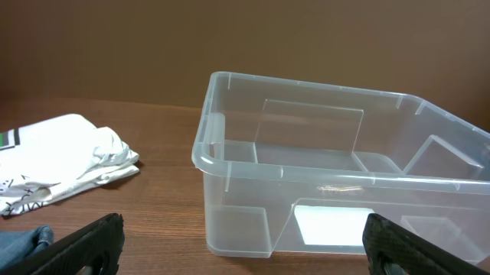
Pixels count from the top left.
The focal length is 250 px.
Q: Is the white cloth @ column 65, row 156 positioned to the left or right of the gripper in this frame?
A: left
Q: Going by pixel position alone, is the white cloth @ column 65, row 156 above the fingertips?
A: yes
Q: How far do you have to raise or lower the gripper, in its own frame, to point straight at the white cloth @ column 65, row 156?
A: 97 mm down
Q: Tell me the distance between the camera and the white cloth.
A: about 333 mm
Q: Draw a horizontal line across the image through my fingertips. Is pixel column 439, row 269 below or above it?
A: below
